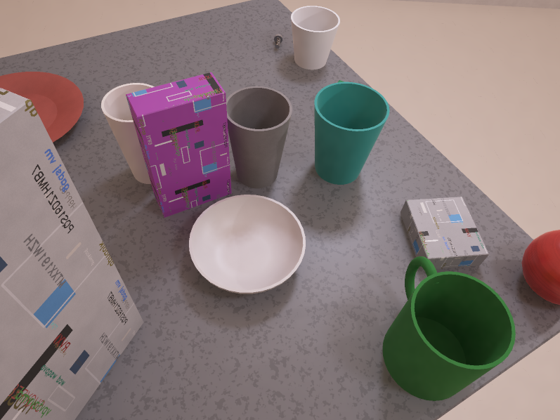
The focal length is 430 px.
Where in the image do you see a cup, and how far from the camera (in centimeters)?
(258, 144), 49.0 centimeters

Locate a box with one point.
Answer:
(443, 232)

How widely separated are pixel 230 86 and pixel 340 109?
0.711 feet

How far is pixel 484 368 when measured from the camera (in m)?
0.34

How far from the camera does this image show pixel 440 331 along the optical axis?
457mm

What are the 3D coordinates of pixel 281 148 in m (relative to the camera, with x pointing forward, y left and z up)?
(0.522, -0.002, 0.075)

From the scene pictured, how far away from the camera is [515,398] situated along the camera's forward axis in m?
1.23

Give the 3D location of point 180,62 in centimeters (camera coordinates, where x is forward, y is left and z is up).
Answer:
(72.4, 16.8, 24.8)

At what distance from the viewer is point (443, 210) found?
52.7cm

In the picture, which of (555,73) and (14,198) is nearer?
(14,198)

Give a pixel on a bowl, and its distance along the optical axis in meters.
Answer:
(246,244), 0.510 meters

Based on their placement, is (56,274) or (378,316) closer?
(56,274)

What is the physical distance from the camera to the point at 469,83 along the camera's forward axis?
83.23 inches

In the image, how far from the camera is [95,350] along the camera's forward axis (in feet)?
1.24

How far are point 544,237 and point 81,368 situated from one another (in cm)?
48.1

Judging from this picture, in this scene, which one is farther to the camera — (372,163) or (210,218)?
(372,163)

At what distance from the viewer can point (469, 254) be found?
0.49 metres

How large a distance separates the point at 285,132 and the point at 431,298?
9.49 inches

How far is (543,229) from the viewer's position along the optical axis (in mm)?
1596

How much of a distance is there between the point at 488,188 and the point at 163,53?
1422 mm
